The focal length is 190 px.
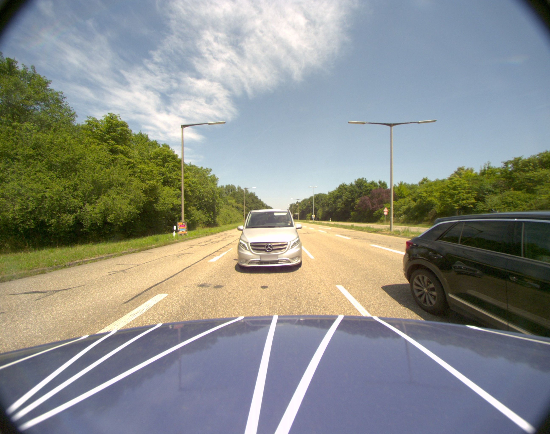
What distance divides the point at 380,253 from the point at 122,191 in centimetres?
1542

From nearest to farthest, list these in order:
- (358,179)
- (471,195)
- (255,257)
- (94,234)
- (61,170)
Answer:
(255,257) → (61,170) → (94,234) → (471,195) → (358,179)

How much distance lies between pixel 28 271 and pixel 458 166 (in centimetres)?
5751

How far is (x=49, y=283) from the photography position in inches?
207

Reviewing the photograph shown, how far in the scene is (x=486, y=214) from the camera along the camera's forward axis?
2246 cm

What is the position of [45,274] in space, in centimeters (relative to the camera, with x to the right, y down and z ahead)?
(-693, 167, 582)

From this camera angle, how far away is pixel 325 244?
452 inches

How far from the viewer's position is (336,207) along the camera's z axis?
66.9 meters

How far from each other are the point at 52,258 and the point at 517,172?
40.2 meters

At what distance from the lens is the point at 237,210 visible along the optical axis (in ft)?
224

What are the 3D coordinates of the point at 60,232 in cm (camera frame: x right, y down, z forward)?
(-1278, 78, 1146)

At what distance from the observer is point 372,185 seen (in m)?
47.4

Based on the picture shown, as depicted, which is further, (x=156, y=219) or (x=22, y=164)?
(x=156, y=219)

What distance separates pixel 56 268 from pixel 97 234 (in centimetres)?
916

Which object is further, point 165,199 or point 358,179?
point 358,179

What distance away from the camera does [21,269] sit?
595 centimetres

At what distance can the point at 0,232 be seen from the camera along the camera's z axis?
31.1ft

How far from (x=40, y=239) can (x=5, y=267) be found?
626 centimetres

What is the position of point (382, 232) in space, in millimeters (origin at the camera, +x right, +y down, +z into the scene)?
(8712, 1133, 15751)

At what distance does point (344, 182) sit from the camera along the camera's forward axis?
67.6 m

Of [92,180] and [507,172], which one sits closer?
[92,180]

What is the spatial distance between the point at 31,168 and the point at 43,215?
10.7 feet

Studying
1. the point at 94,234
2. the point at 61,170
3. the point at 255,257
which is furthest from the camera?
the point at 94,234
